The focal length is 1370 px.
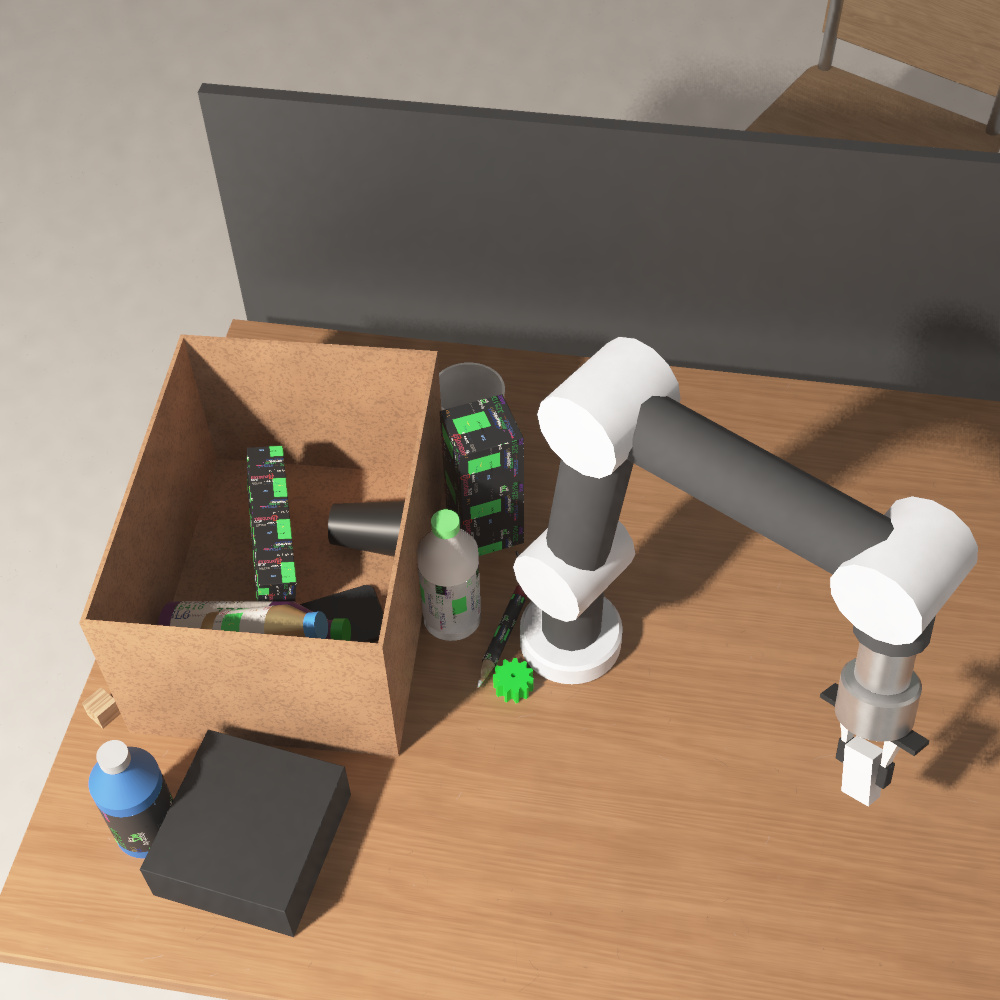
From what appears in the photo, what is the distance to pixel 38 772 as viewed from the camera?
2.415 m

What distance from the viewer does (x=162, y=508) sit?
1.553m

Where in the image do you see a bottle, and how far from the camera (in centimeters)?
(130,795), 133.1 centimeters

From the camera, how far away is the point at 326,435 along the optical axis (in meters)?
1.695

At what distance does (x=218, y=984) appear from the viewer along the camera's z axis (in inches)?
52.72

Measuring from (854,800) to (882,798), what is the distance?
0.098 feet

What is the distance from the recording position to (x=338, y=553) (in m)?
1.658

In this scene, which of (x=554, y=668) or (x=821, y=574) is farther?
(x=821, y=574)

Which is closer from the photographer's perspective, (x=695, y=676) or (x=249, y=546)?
(x=695, y=676)

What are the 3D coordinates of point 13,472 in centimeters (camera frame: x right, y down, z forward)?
(-100.9, -5.7, 284.4)

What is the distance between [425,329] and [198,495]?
1.495 feet

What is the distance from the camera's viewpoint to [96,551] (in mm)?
2714

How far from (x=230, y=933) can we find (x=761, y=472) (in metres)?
0.699

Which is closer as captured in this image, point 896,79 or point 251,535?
point 251,535

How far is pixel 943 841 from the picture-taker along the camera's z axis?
142.1 cm

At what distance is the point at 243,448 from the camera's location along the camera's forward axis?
1732 millimetres

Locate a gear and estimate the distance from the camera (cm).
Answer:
(513,680), 152.2 cm

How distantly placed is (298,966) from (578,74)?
286.2 cm

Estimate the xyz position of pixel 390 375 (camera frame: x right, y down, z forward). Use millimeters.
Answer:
(-128, -145, 1598)
